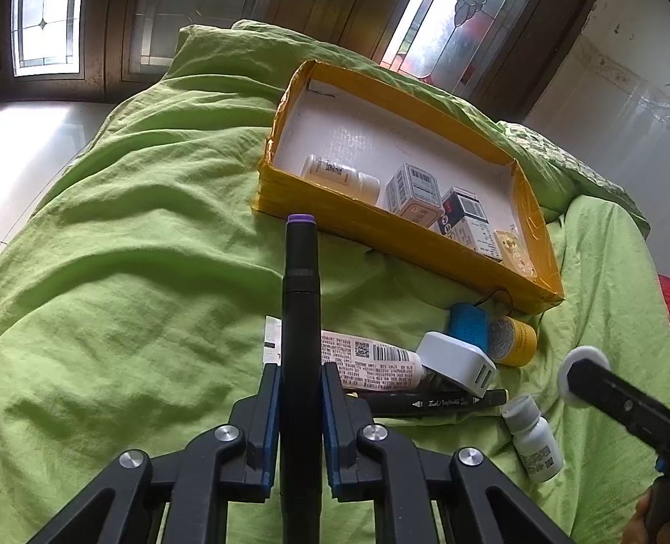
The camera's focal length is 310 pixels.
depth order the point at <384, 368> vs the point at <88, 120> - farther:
point at <88, 120>
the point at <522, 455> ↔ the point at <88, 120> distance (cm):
151.5
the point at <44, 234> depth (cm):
13.7
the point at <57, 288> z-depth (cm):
11.7
